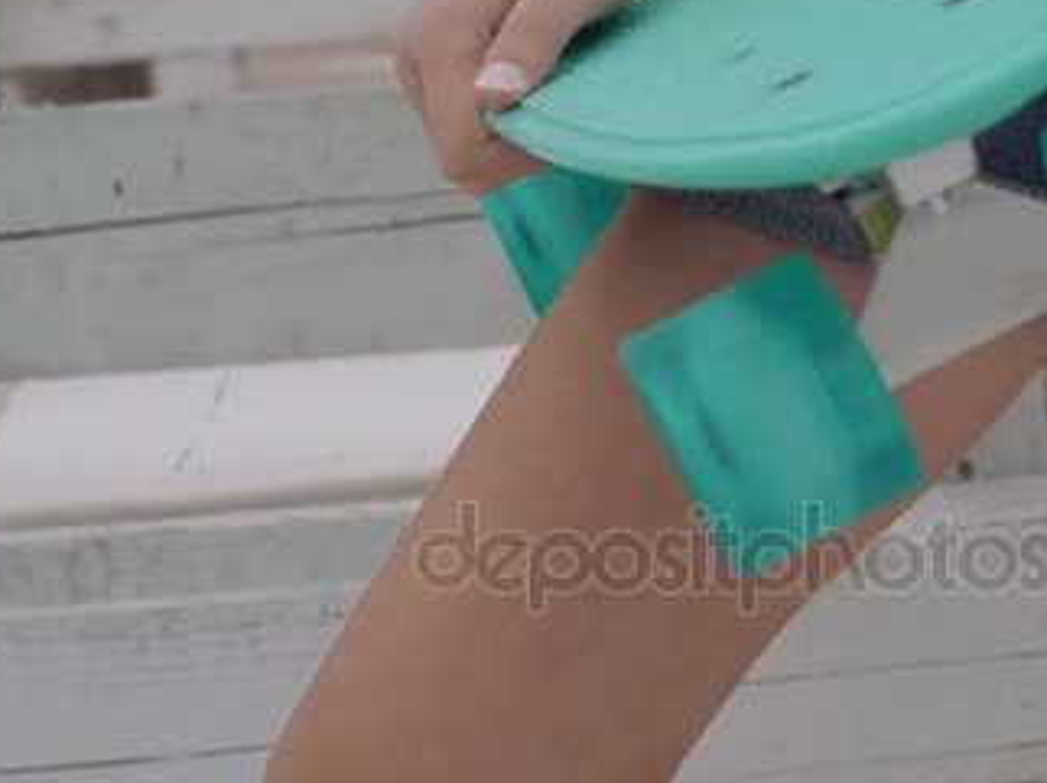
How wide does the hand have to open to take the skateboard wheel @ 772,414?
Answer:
48mm
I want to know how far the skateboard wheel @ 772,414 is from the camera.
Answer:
671mm
